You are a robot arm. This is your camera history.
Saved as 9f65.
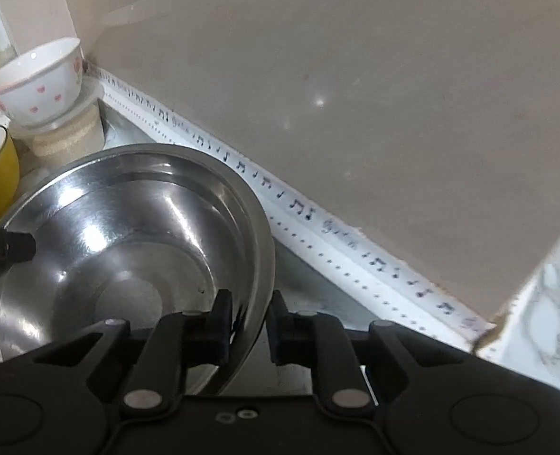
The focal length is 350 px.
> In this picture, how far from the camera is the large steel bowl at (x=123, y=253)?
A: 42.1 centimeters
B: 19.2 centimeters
B
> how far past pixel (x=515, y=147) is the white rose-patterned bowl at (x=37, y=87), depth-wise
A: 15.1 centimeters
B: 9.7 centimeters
A
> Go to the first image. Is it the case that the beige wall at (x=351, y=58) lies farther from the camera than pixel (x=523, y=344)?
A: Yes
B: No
B
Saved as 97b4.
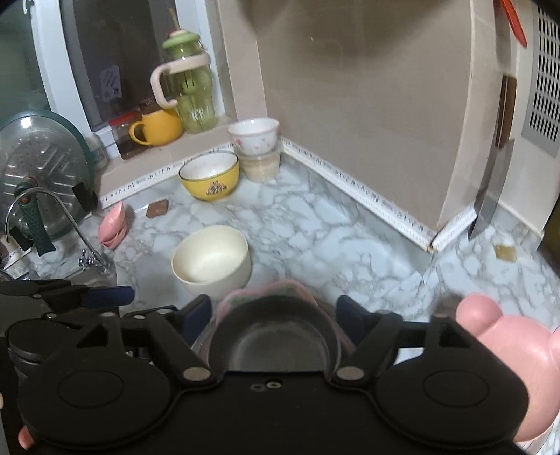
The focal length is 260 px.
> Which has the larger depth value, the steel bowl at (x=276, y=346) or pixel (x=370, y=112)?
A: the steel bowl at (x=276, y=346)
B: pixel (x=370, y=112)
B
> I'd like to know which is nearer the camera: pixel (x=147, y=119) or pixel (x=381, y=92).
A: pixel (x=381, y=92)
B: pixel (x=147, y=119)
A
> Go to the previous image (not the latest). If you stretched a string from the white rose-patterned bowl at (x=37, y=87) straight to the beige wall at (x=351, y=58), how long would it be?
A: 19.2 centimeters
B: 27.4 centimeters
B
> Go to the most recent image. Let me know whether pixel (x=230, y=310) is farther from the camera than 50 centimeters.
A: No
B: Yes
A
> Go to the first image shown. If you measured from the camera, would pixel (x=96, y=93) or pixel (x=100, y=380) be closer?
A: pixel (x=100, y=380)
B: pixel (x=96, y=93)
A
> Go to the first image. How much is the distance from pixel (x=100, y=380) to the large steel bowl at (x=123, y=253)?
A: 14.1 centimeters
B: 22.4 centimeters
A
